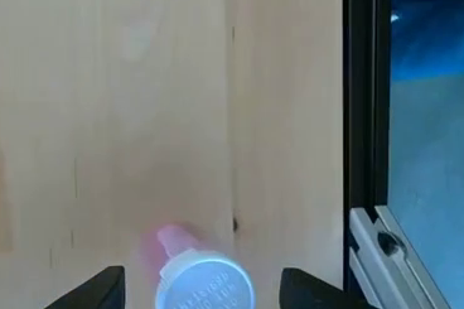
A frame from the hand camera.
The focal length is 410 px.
finger alignment to the white cap near (204, 295):
left 1 mm / down 5 mm
camera depth of the white cap near (204, 295):
116 mm
